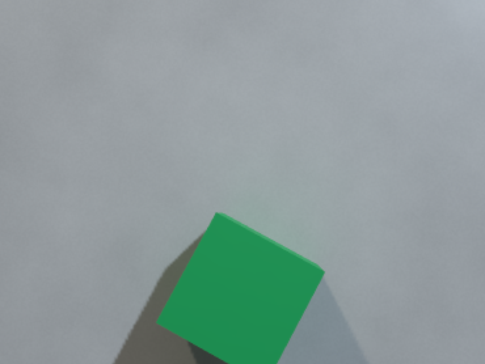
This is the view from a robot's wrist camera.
nearest to cam (the block at (242, 296)|pixel (403, 89)) ... the block at (242, 296)
pixel (89, 144) depth estimate ... 0.23 m
estimated depth of pixel (236, 213) ... 0.23 m
pixel (223, 96) distance to camera ... 0.23 m
pixel (290, 135) z-depth ... 0.23 m
pixel (467, 278) distance from viewpoint ... 0.23 m
lens-to-pixel (457, 298) distance ... 0.23 m
